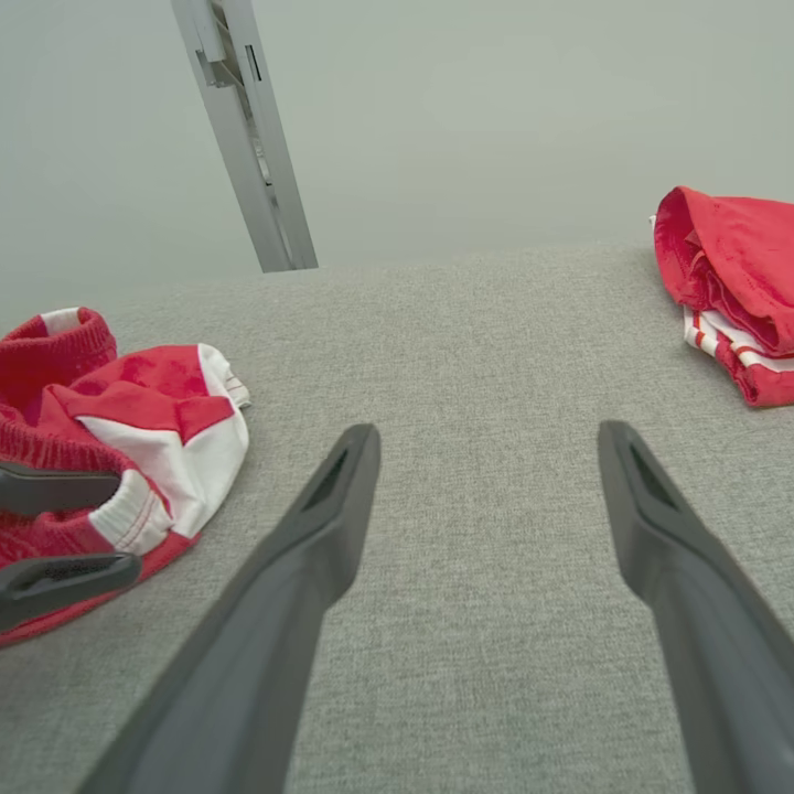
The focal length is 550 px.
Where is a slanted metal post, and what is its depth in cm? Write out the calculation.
Position in the image: (249, 133)
Edges: (218, 140), (280, 124)
Size in pixels = √((280 − 218)² + (140 − 124)²) = 64 px
Actual size ≈ 8.0 cm
Distance from the camera = focal length × actual size / size in pixels = 550 × 8.0 / 64 = 68.8 cm
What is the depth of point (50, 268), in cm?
73.3
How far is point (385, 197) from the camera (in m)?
0.698
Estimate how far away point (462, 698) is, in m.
0.160
